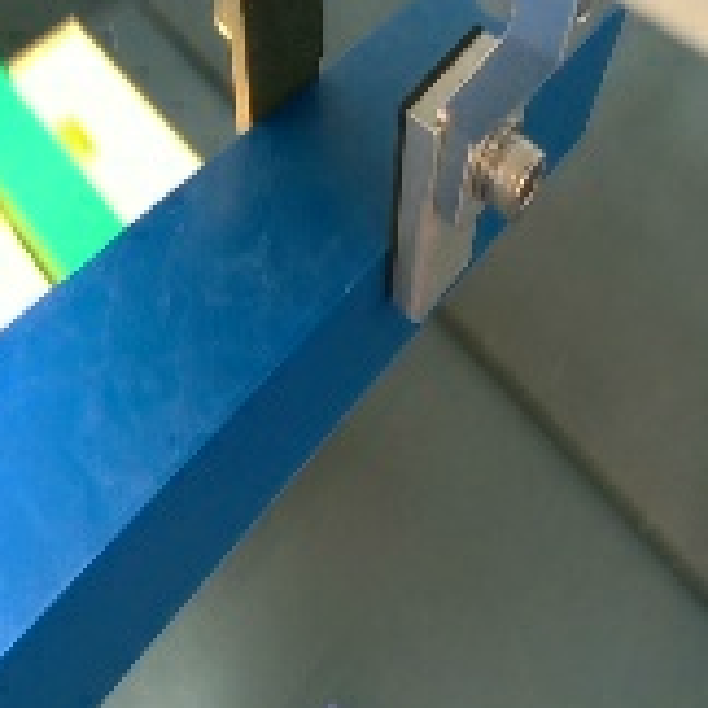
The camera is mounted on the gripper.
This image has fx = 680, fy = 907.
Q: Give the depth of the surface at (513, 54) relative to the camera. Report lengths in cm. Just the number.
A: 11.9
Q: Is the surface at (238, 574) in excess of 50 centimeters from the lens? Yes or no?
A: no
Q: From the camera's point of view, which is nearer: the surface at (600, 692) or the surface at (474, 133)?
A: surface at (474, 133)
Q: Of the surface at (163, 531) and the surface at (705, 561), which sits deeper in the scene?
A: surface at (705, 561)
